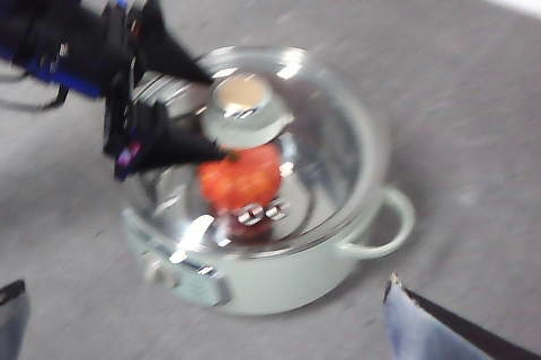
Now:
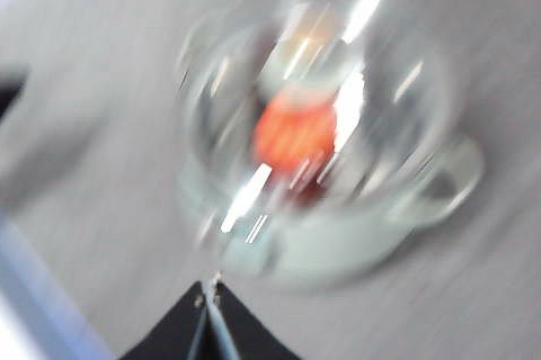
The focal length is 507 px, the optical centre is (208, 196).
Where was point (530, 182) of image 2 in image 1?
[462, 213]
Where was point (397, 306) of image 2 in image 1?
[344, 342]
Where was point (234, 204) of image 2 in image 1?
[181, 245]
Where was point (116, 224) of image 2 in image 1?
[57, 268]
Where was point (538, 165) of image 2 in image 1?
[469, 196]
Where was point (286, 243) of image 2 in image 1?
[234, 286]
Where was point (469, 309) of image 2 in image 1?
hidden
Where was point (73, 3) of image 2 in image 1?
hidden
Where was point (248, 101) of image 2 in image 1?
hidden
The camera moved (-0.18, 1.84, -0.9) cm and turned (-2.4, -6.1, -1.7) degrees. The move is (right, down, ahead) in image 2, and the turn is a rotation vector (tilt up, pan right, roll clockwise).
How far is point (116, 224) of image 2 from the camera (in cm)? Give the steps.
In image 1: (57, 268)
Lens distortion: small
With the camera's turn undone = (57, 268) rotated by (2.4, 6.1, 1.7) degrees = (113, 241)
Shift in y = 241 - 224 = 17 px
Pixels from centre = 241 - 196 = 45 px
Depth = (focal length * move down - pixels from centre * move ahead) / shift = (507 * 1.84 - 45 * (-0.9)) / 17 = (932.88 - (-40.5)) / 17 = 973.38 / 17 = 57.3 cm
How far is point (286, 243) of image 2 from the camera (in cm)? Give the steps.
In image 1: (234, 286)
Lens distortion: small
With the camera's turn undone = (234, 286) rotated by (2.4, 6.1, 1.7) degrees = (286, 267)
Shift in y = 267 - 243 = 24 px
Pixels from centre = 267 - 196 = 71 px
Depth = (focal length * move down - pixels from centre * move ahead) / shift = (507 * 1.84 - 71 * (-0.9)) / 24 = (932.88 - (-63.9)) / 24 = 996.78 / 24 = 41.5 cm
